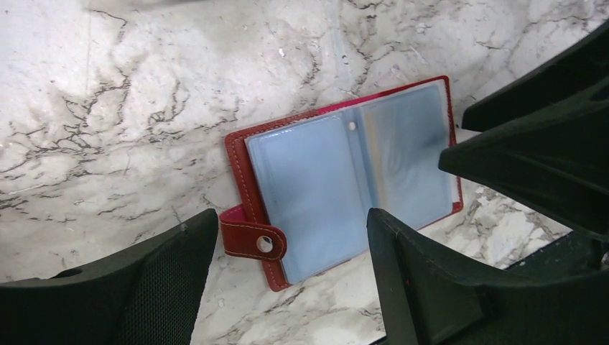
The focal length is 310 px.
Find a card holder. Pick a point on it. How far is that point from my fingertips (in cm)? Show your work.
Where the fingertips would meet: at (292, 215), depth ≈ 14.9 cm
Card holder: at (339, 159), depth ≈ 20.3 cm
Forward = object depth - fingertip depth = 20.3 - 14.9 = 5.4 cm
Right of the fingertips ≈ 2.8 cm
Down from the fingertips ≈ -2.9 cm
Distance = √(forward² + right² + down²) = √(5.4² + 2.8² + (-2.9)²) = 6.7 cm
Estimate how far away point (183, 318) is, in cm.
10.6
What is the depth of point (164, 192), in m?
0.170
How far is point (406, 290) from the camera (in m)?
0.094
